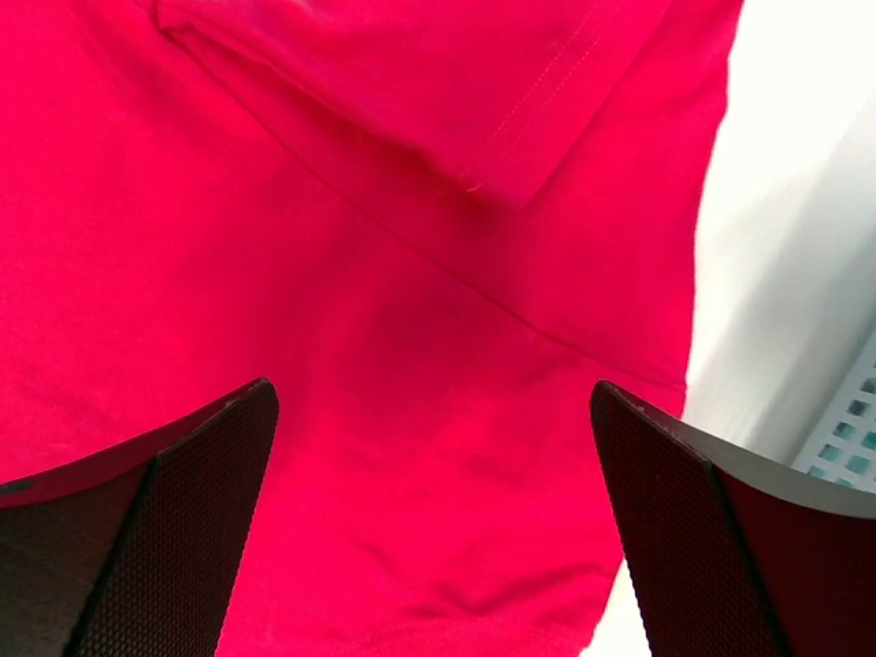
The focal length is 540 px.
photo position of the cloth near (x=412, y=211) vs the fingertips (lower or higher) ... higher
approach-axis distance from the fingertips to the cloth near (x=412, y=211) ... 65 millimeters
